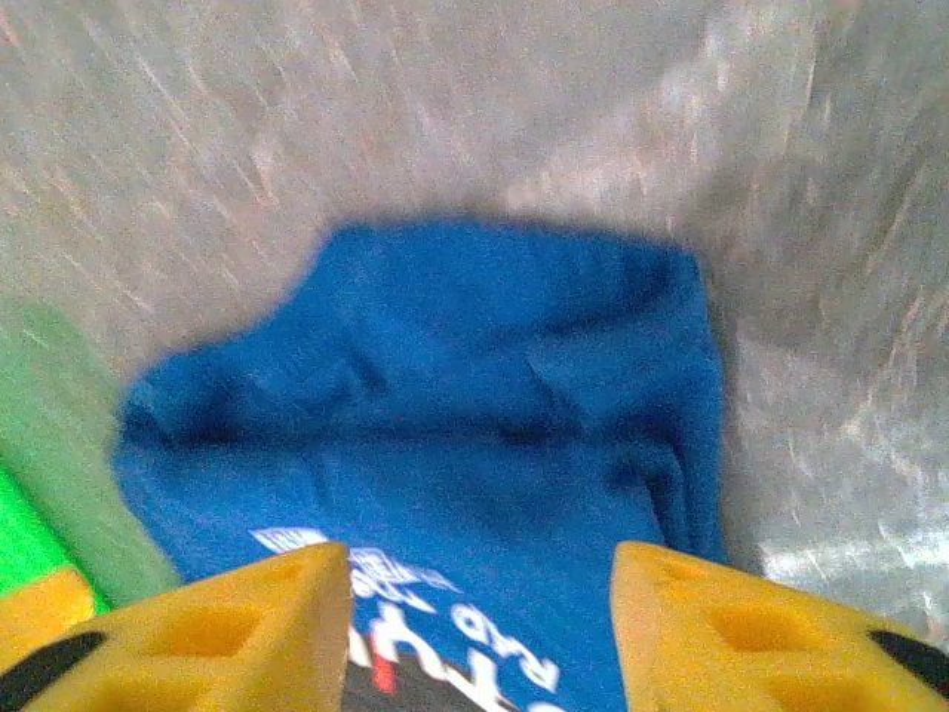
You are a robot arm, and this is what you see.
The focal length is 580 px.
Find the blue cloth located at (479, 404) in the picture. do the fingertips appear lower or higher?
lower

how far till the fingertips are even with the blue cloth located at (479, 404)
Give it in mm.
72 millimeters

